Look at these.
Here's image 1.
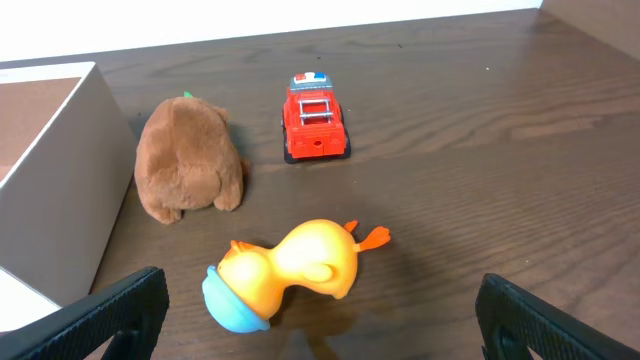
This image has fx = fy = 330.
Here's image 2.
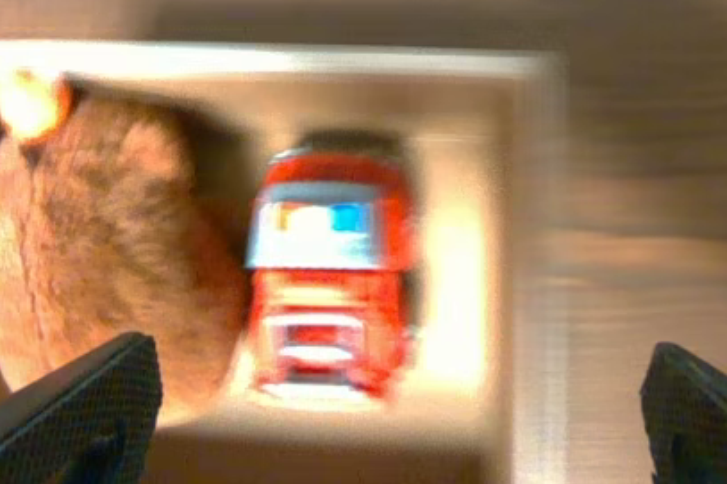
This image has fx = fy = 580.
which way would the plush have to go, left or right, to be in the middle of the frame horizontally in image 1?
right
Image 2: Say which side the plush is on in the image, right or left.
left
